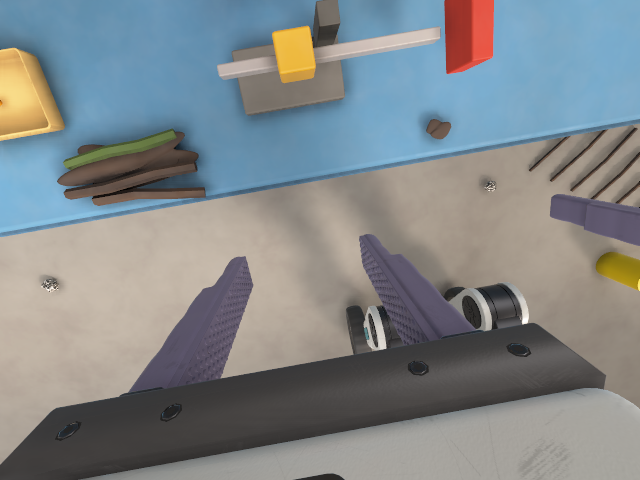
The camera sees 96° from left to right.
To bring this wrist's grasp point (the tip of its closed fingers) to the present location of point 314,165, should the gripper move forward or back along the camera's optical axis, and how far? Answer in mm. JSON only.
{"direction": "forward", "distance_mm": 359}

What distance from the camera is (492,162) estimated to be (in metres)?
1.010

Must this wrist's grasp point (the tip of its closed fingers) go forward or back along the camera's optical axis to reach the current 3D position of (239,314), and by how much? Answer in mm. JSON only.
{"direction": "back", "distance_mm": 41}

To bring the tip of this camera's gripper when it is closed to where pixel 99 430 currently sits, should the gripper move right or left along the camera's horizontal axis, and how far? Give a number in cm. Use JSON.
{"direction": "left", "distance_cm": 4.0}

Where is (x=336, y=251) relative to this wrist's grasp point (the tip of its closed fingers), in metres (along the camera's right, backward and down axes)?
(0.072, -0.865, 0.028)

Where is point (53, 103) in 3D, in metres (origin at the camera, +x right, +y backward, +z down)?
(-0.459, -0.498, -0.235)

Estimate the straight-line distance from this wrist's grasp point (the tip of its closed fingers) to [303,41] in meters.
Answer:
0.318

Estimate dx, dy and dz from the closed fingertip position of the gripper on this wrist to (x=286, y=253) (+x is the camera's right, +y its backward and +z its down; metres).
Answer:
(-0.113, -0.855, 0.034)

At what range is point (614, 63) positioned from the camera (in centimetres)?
54.5

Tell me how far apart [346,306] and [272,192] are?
1.729 ft

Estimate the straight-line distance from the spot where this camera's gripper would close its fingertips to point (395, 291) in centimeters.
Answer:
9.3

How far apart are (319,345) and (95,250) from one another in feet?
2.948

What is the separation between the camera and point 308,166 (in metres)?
0.566

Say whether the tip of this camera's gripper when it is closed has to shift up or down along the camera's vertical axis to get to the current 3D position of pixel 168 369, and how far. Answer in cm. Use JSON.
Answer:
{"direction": "down", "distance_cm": 2.9}

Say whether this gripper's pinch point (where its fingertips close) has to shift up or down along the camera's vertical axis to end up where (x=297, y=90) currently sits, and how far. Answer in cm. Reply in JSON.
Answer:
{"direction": "up", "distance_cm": 27.5}

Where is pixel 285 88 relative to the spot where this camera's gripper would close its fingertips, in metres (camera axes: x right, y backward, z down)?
(-0.049, -0.293, -0.277)

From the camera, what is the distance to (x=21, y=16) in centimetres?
46.6

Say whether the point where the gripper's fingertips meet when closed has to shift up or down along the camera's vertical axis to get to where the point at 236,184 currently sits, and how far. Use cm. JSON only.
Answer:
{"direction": "up", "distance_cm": 12.4}

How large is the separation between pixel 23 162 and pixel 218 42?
16.59 inches

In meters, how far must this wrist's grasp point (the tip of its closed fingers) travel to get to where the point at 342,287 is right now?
0.933
